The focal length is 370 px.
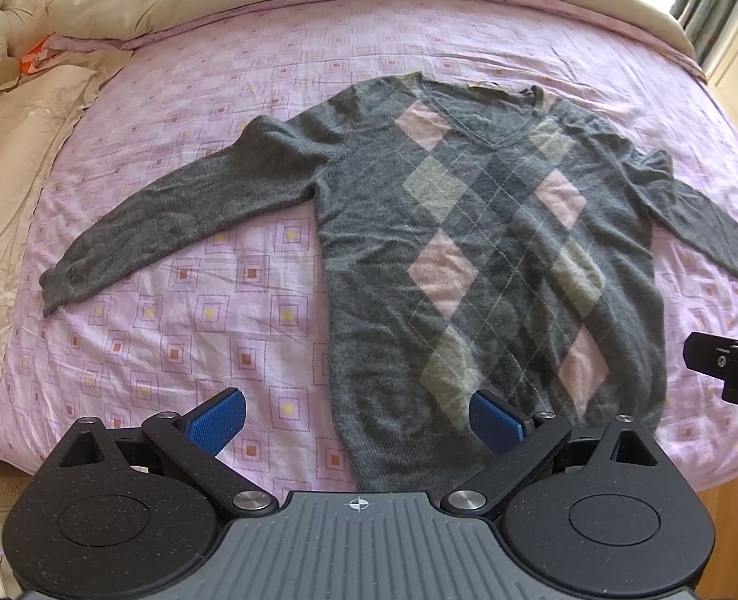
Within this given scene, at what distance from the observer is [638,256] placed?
0.333 m

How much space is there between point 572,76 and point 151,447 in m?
0.669

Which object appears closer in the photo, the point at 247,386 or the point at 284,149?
the point at 247,386

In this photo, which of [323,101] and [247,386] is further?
[323,101]

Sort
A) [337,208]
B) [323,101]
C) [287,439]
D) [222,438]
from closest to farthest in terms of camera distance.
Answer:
[222,438], [287,439], [337,208], [323,101]

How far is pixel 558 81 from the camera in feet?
1.430

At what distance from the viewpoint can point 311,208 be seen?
1.212 ft

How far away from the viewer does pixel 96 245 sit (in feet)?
1.203

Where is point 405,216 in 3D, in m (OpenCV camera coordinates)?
(0.036, -0.083, 0.356)

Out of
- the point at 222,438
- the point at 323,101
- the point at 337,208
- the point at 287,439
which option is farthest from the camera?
the point at 323,101

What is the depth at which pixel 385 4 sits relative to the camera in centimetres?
53.7

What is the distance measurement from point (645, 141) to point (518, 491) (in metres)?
0.595

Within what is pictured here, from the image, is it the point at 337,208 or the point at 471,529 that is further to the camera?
the point at 337,208

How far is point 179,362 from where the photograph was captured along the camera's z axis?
0.324 meters

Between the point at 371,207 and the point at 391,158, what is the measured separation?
2.83 inches

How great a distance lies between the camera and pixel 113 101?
1.610ft

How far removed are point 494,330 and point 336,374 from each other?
14.6cm

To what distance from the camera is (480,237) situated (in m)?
0.346

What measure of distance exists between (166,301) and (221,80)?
0.371 metres

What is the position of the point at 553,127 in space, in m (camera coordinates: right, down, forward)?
(0.245, -0.230, 0.400)

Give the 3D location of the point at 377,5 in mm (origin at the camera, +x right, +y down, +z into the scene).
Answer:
(22, -569, 535)

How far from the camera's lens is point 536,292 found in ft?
1.060

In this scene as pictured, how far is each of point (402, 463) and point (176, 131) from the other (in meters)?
0.509
